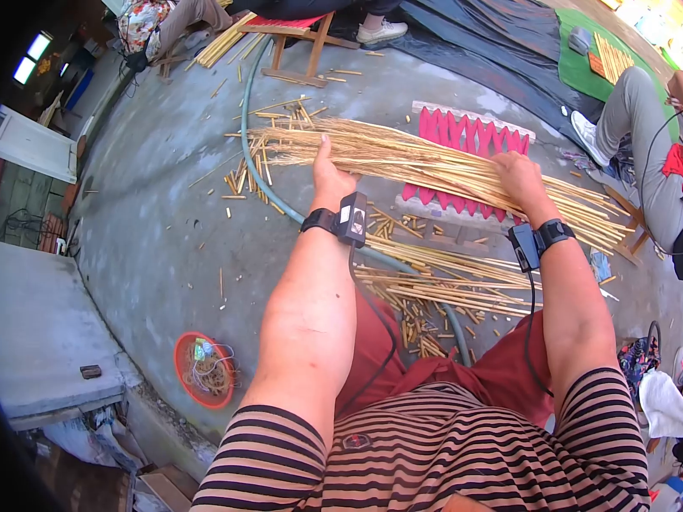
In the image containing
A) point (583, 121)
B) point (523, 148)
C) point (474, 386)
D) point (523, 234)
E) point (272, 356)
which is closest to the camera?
point (272, 356)

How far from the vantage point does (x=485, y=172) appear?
0.418 metres

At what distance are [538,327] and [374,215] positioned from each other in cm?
54.7

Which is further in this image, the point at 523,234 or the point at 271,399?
the point at 523,234

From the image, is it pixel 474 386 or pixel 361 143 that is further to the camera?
pixel 361 143

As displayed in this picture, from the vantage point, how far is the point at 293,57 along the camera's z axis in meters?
0.875

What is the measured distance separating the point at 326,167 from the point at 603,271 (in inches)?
36.54

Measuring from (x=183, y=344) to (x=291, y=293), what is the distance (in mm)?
750

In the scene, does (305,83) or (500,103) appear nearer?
(500,103)

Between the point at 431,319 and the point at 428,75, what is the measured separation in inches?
33.72

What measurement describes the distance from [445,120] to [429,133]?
4.7 centimetres

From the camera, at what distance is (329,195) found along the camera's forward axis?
380 mm

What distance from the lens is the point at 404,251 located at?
711 millimetres

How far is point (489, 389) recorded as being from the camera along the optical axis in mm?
352

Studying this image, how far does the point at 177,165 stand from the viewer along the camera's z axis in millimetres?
961

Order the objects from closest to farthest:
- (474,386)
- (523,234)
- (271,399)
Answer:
(271,399), (523,234), (474,386)

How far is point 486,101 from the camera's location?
714 millimetres

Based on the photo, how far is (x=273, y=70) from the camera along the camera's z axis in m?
0.885

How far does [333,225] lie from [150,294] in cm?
103.3

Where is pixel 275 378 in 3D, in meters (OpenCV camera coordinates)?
(-0.057, 0.100, 0.195)

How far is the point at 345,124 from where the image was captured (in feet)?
1.522

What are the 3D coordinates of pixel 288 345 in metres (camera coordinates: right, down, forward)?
(-0.051, 0.084, 0.234)

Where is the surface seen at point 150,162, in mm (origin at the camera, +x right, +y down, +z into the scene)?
(-987, -462, 1006)
